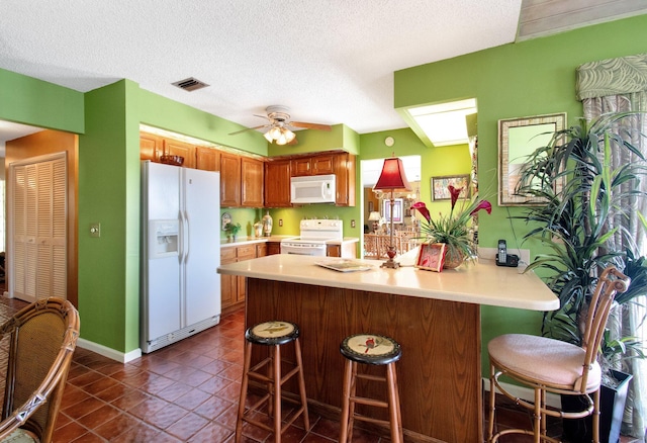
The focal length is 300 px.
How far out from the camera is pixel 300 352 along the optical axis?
1.98 meters

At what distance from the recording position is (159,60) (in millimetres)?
2402

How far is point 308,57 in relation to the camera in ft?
7.79

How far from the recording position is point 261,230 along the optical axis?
204 inches

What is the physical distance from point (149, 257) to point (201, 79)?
5.63ft

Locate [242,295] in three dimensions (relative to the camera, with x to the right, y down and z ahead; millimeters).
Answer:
(-1134, 1035, 4223)

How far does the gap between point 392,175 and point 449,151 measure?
2964 mm

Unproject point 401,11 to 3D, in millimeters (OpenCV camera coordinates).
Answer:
(476, -1274, 1841)

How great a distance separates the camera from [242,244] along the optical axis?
426cm

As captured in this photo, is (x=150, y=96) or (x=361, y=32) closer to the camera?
(x=361, y=32)

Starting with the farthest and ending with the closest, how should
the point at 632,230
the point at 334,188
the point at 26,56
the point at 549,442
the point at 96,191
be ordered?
the point at 334,188 > the point at 96,191 > the point at 26,56 > the point at 632,230 > the point at 549,442

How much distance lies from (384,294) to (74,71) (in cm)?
310

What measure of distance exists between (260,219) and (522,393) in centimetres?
425

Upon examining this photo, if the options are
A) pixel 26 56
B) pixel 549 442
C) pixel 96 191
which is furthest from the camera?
pixel 96 191

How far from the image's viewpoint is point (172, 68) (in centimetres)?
253

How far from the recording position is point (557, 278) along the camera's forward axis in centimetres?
172

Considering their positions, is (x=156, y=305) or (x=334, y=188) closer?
(x=156, y=305)

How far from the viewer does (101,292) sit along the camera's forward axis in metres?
2.93

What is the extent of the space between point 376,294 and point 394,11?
1.72 m

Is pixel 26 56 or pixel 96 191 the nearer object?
pixel 26 56

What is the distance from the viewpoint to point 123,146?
2738mm

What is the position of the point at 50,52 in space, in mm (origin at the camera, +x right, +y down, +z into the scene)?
(-2053, -1272, 2275)

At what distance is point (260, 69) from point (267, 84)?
0.30 m
